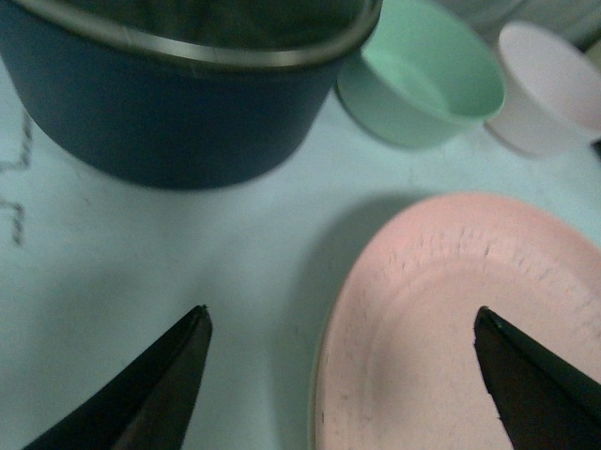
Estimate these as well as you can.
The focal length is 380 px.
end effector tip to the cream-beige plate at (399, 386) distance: 0.089 m
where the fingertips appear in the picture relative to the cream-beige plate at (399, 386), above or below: above
